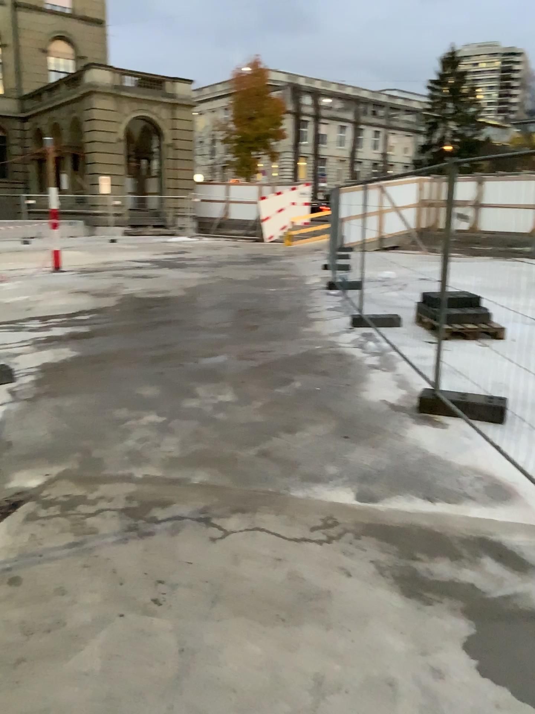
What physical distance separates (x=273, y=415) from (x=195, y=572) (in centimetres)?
223

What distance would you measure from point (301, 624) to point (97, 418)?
9.43 feet

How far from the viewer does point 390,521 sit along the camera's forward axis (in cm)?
319

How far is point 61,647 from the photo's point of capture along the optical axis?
7.13ft

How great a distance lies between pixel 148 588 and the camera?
8.31 ft

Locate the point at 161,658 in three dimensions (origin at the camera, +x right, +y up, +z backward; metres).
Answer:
(-0.38, -1.11, -2.13)

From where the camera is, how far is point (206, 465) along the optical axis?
3.89 meters

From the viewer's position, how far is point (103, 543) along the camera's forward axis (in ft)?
9.52

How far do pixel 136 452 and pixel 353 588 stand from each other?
2.02m

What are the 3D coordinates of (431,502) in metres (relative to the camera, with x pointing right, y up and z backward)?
(0.96, -0.89, -3.43)

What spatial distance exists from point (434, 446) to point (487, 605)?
180cm

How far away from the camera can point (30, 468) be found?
386cm

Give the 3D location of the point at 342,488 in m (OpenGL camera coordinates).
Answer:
(0.46, -0.84, -3.60)

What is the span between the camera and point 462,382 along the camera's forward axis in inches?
192

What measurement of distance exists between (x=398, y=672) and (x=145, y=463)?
7.43ft

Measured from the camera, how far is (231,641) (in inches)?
87.7

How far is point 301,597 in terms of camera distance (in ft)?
8.24
